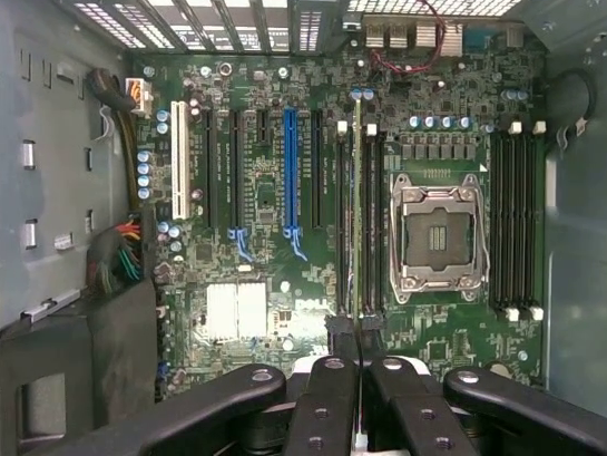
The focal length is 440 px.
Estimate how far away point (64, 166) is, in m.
0.24
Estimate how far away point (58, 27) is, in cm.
23.5
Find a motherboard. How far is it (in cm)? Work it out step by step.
Position in the image: (322, 187)
Endpoints: (157, 222), (540, 208)
Size in pixels = √((540 − 157)² + (222 − 208)²) = 383 px
Physical size ≈ 30.3 cm
Distance = focal length × physical size ÷ size in pixels = 440 × 30.3 ÷ 383 = 34.8 cm
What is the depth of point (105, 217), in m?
0.29
